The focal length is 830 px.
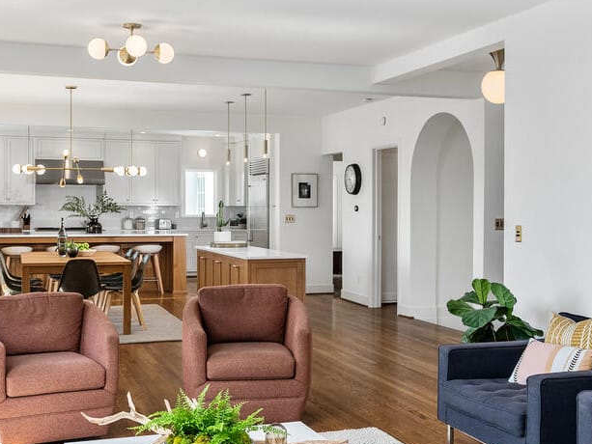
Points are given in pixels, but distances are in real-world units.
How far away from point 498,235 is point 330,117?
4.11 m

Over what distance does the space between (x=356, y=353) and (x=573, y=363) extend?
3251mm

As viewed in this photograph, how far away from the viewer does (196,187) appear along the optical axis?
13835 millimetres

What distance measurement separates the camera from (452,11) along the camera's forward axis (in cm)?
521

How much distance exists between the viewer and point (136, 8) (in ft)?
17.1

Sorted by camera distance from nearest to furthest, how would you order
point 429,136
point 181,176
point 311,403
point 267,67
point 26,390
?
point 26,390, point 311,403, point 267,67, point 429,136, point 181,176

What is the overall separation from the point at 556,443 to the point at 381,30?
3.25 metres

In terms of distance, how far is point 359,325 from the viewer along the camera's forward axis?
8.44m

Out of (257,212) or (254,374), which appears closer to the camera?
(254,374)

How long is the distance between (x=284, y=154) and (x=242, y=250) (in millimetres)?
2242

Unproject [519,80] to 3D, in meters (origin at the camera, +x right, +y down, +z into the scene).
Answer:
(1.41, -0.89, 5.19)

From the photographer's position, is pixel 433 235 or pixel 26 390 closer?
pixel 26 390

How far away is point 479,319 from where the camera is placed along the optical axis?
4.58 m

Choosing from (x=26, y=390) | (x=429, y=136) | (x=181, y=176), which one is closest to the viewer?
(x=26, y=390)

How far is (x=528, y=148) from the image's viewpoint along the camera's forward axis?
201 inches

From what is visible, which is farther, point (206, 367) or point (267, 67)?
point (267, 67)

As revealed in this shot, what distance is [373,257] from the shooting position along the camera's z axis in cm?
983

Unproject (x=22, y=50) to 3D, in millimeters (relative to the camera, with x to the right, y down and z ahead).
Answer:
(-2050, -1289, 6269)

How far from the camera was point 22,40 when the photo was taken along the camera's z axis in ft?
20.2

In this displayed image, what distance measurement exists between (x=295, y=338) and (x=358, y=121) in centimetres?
581

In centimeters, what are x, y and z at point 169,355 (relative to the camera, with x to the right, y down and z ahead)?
(-104, 111, 690)

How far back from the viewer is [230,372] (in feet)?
15.1

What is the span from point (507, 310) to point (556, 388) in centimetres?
111
